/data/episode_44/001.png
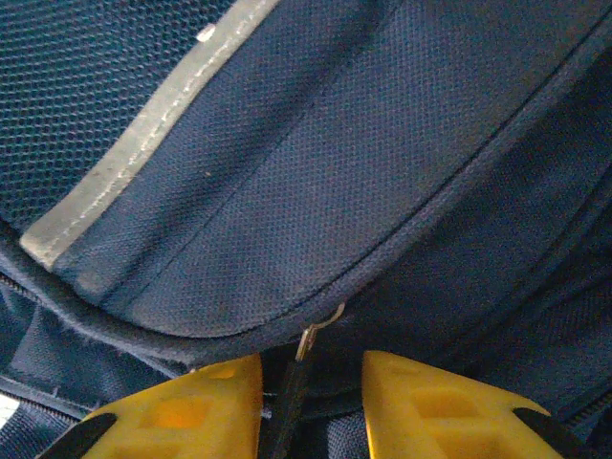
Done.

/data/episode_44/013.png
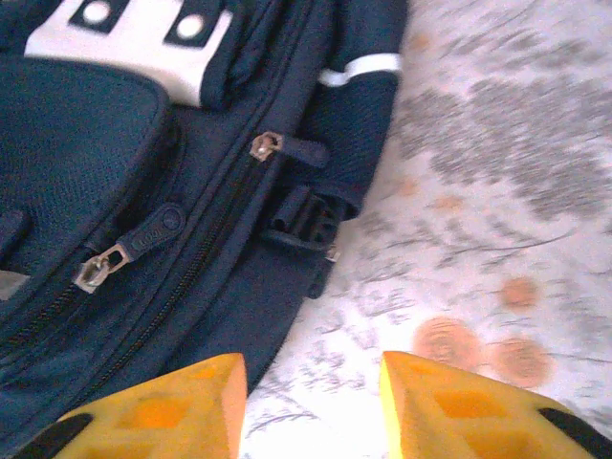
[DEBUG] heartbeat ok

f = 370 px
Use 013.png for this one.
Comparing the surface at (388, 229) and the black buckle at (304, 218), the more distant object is the surface at (388, 229).
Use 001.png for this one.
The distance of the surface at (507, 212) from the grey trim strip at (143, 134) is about 0.09 m.
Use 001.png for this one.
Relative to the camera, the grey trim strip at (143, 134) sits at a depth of 0.08 m.
